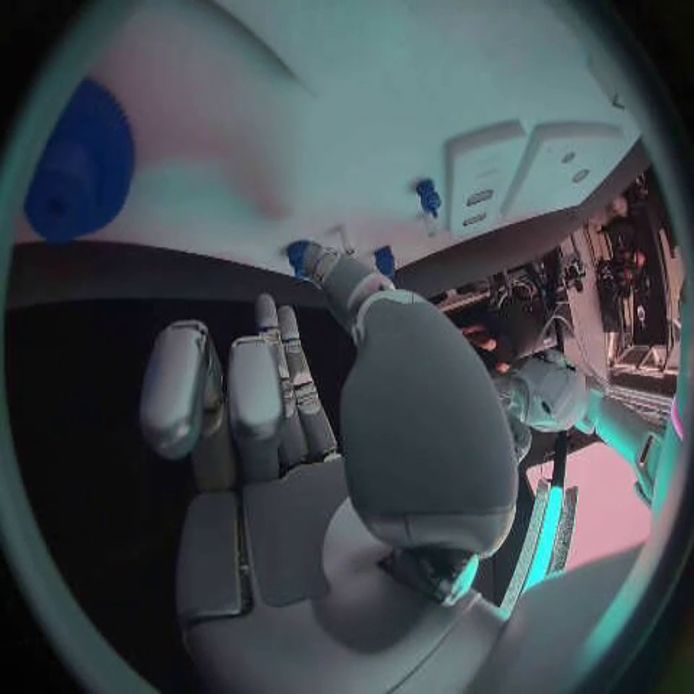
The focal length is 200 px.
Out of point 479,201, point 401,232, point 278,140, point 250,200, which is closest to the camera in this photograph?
point 278,140

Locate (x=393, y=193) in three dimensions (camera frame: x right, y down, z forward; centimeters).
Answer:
(3.6, -8.5, 11.6)

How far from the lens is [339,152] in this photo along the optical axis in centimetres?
7.8

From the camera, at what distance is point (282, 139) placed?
0.063m

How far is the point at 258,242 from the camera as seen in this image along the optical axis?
0.126 m

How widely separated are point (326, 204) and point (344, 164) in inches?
1.19

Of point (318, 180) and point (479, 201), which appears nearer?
point (318, 180)

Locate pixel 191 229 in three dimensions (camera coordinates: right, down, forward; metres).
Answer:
(-0.089, -0.056, 0.087)

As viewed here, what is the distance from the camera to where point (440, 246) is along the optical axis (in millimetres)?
219

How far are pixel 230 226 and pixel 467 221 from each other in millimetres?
204

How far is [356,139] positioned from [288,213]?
0.186ft

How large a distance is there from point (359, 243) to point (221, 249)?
4.69 inches

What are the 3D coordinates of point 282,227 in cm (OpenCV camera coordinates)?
(-4.1, -6.6, 12.1)

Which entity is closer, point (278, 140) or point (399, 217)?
point (278, 140)

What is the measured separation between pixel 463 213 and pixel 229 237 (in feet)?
0.619

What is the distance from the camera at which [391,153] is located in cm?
8.4

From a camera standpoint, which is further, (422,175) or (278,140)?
(422,175)

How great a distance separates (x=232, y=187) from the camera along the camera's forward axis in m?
0.076

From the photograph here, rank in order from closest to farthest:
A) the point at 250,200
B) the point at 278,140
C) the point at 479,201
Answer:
the point at 278,140
the point at 250,200
the point at 479,201

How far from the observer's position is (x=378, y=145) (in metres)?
0.077

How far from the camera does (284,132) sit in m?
0.060

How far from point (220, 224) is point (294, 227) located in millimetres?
51

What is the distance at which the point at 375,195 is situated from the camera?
116 millimetres
